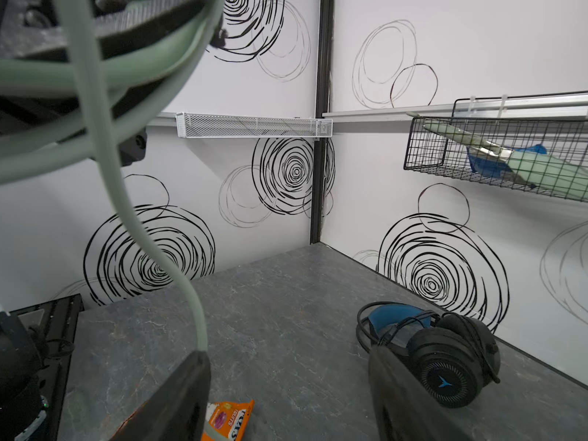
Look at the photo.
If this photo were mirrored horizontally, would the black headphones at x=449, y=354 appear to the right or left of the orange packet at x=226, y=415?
left

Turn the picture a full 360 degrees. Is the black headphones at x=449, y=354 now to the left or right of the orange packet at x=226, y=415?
right

